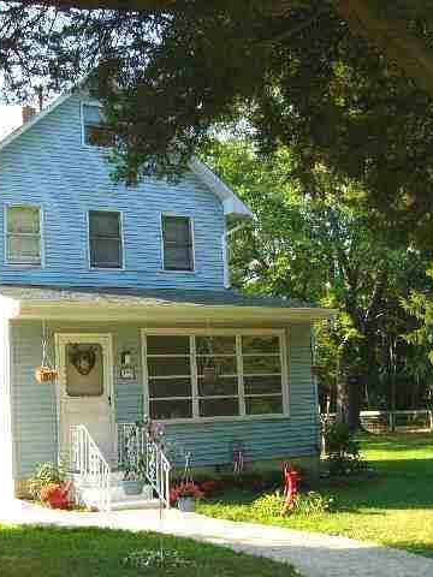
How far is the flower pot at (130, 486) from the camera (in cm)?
1182.0
